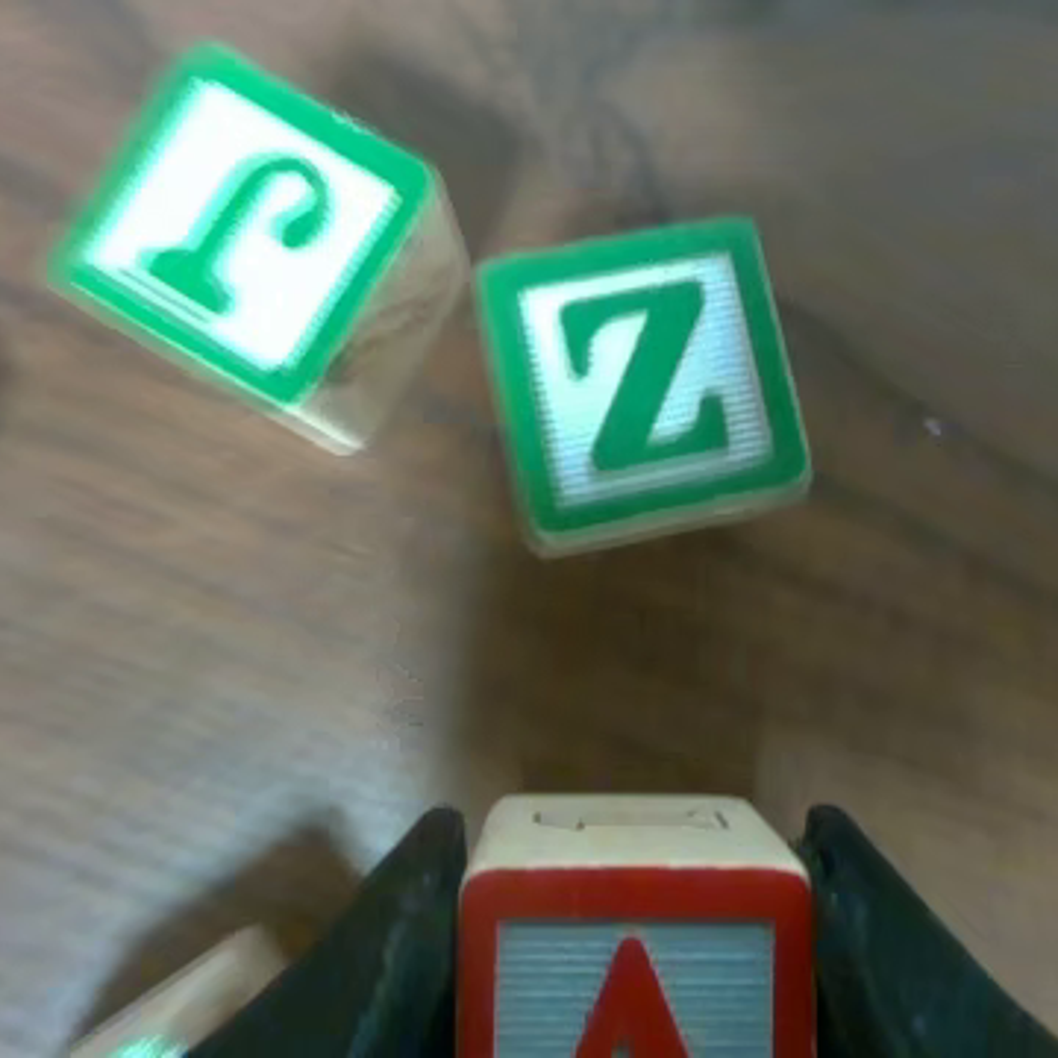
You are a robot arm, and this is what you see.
Between the block at (648, 401) and the cube at (633, 938), the object deeper in the scene is the block.
For the block at (648, 401), the width is 1.2 inches.
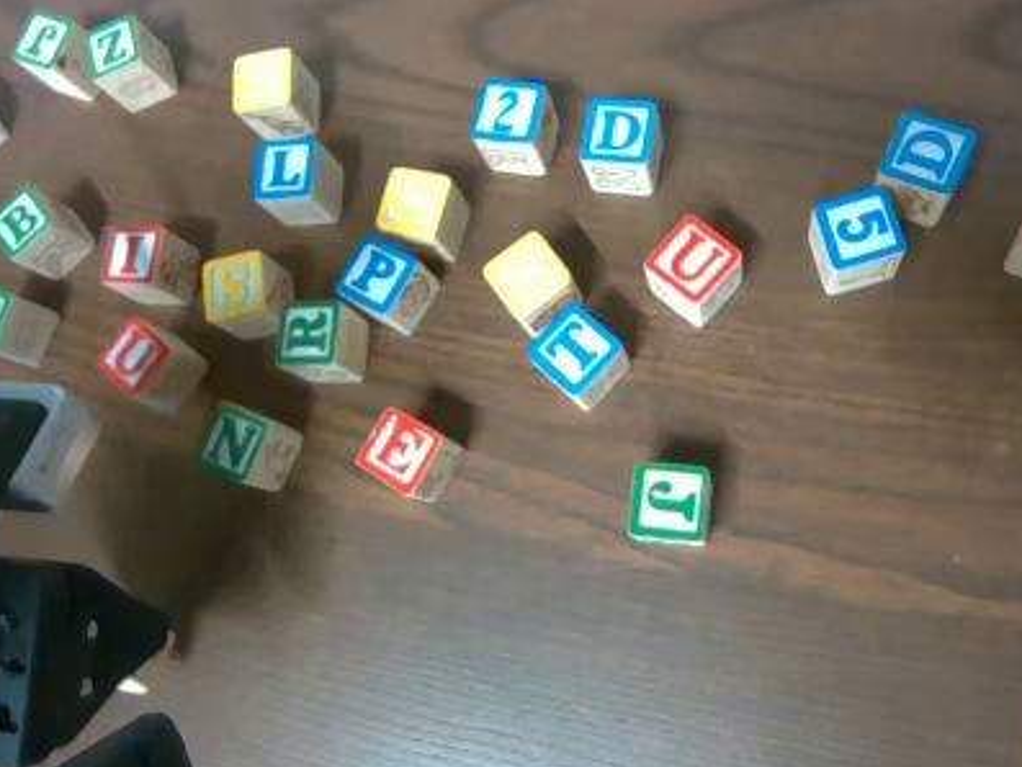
For the blue-lettered block at (390, 286), the width is 1.5 inches.
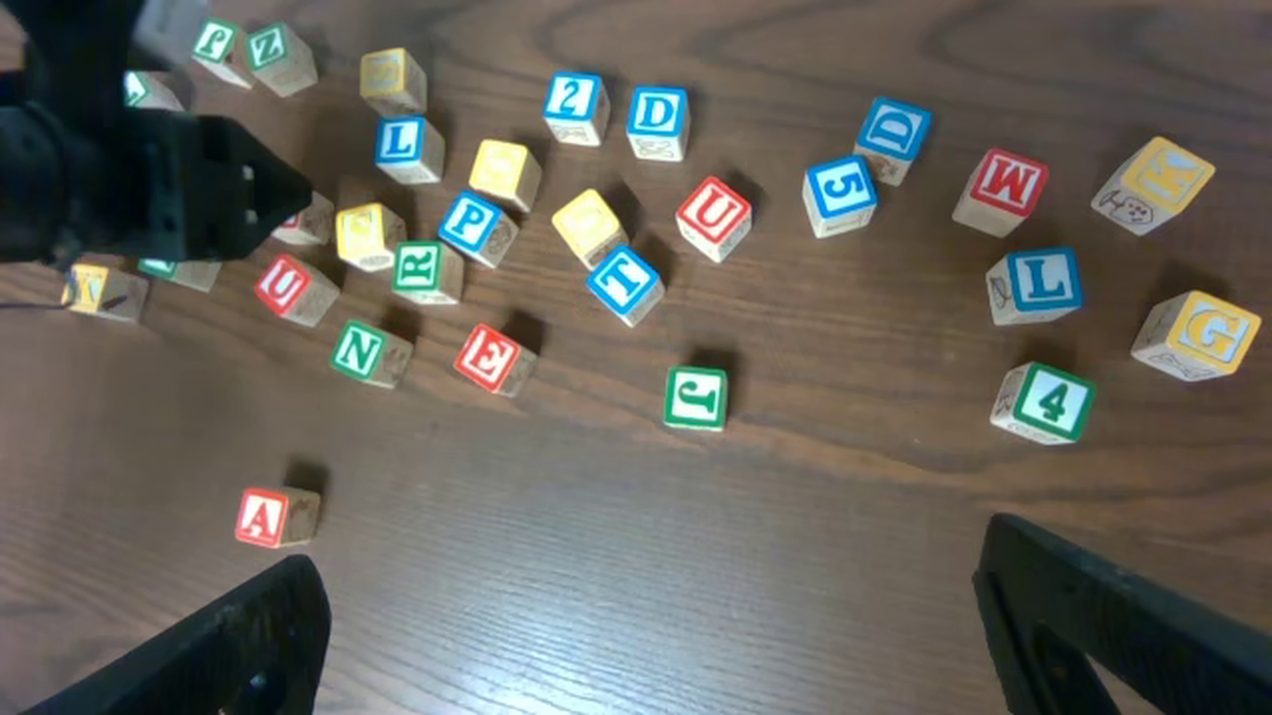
For the cube at (1008, 177), the width is 1.3 inches.
